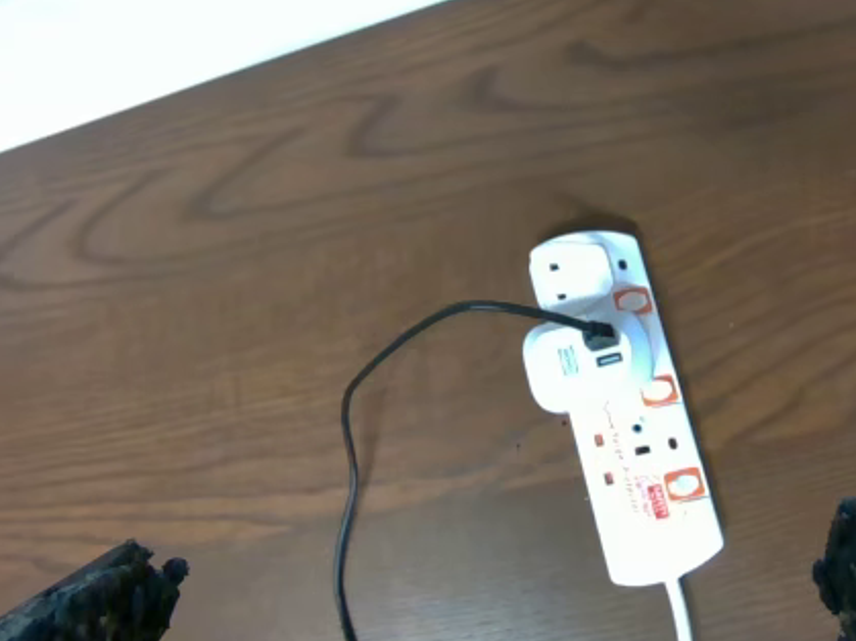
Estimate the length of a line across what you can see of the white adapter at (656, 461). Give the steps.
True size ≈ 6.5 cm
Endpoints: (587, 483), (696, 450)
Apparent size = √((696 - 587)² + (483 - 450)²) = 114 px
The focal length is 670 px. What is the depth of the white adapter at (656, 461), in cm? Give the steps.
Distance = focal length × true size / apparent size = 670 × 6.5 / 114 = 38.2 cm
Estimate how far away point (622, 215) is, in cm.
43.3
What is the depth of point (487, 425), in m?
0.43
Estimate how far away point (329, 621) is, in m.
0.43
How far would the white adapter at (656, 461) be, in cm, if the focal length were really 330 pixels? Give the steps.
Distance = focal length × true size / apparent size = 330 × 6.5 / 114 = 18.8 cm
